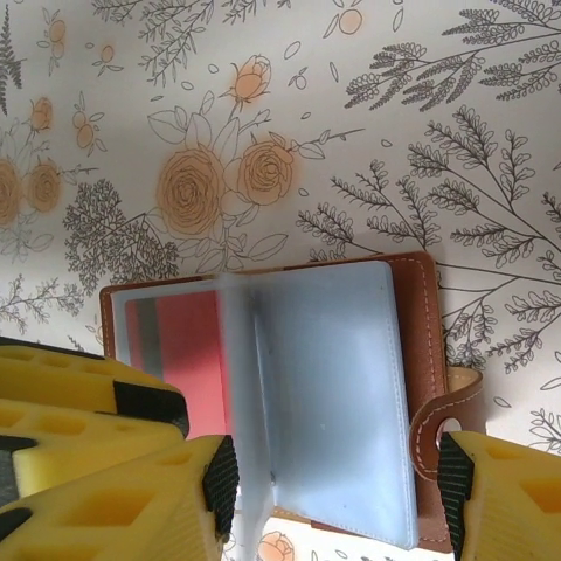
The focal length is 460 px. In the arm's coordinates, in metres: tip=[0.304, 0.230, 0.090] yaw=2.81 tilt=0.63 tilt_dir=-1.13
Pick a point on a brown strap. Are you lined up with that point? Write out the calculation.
Brown strap: at (461, 403)
Spot straight below the gripper: (425, 386)
Gap right in the picture ~ 0.013 m
Gap up in the picture ~ -0.003 m
Picture right, in the arm's axes = (cos(yaw), sin(yaw)) = (cos(2.81), sin(2.81)) = (-0.946, 0.326)
Picture up, in the arm's axes = (-sin(yaw), cos(yaw)) = (-0.326, -0.946)
Move = gap right * picture right + gap up * picture up = 0.013 * (-0.946, 0.326) + (-0.003) * (-0.326, -0.946) = (-0.011, 0.007) m
New position = tip + move = (0.304, 0.230) + (-0.011, 0.007) = (0.293, 0.237) m
Length of the move = sqrt((-0.011)**2 + 0.007**2) = 0.013 m
Lined up (within 0.02 m)? 0.013 < 0.02, so yes
